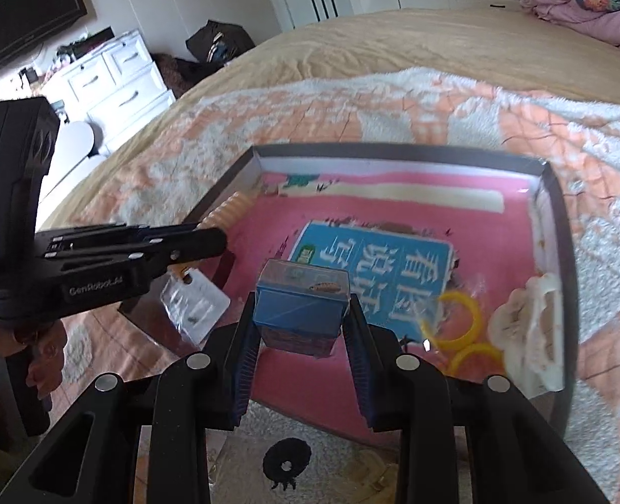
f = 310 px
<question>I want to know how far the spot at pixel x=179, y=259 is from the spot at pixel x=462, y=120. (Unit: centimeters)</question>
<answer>33.8 centimeters</answer>
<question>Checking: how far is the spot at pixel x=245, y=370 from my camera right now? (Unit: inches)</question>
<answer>3.3 inches</answer>
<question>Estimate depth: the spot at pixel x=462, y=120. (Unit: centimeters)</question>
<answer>31.5 centimeters</answer>
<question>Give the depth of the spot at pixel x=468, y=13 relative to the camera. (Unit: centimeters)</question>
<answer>90.0 centimeters</answer>
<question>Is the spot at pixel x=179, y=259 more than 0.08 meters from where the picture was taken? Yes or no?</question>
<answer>Yes</answer>
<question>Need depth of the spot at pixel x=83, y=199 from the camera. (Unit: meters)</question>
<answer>0.469 meters</answer>
